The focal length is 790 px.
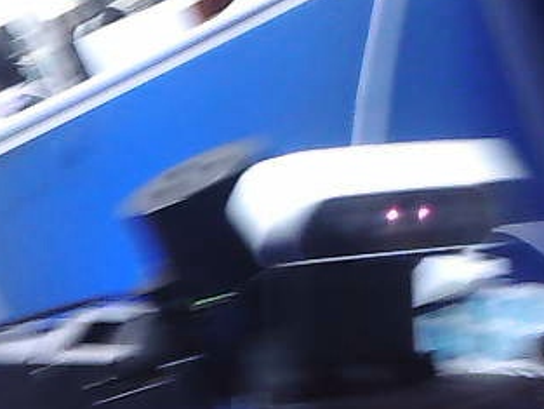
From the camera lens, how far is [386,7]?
71.9 centimetres

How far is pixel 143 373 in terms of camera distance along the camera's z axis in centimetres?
32.7

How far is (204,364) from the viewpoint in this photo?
32.1 centimetres

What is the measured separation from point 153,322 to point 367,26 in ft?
1.532

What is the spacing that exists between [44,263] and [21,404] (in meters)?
0.336

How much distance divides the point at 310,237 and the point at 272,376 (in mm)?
58

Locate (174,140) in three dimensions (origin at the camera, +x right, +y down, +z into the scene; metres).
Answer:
(-0.086, -0.057, 0.690)

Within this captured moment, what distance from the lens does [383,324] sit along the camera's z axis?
245 mm

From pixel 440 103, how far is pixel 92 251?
34.7cm

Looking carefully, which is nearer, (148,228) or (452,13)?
(148,228)

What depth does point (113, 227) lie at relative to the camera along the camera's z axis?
0.688 meters

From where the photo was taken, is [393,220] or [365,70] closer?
[393,220]

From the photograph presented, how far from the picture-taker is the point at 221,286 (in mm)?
311

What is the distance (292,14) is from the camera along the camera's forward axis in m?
0.698

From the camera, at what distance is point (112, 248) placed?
69.0cm

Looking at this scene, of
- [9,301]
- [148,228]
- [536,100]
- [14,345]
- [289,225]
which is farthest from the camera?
[536,100]

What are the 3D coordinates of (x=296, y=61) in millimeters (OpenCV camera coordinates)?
(22, -128, 709)

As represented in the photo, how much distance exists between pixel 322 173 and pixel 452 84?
1.857 feet

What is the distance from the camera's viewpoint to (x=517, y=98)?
76.9cm

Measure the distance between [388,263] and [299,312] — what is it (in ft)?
0.097

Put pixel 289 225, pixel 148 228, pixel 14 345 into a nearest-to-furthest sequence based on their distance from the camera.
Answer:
pixel 289 225, pixel 148 228, pixel 14 345

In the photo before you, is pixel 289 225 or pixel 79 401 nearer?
pixel 289 225

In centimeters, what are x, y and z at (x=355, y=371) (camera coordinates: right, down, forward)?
(2.5, 5.1, 24.8)
